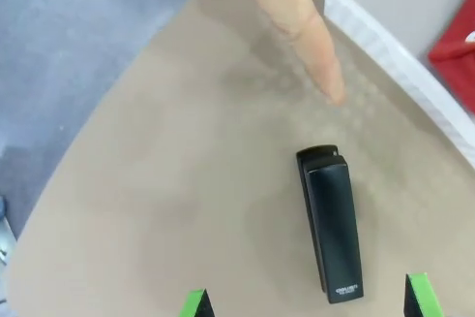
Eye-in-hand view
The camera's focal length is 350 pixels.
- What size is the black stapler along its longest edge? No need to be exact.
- 12 centimeters.
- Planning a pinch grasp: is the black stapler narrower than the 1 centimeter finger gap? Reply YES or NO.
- NO.
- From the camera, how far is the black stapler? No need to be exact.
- 23 centimeters.
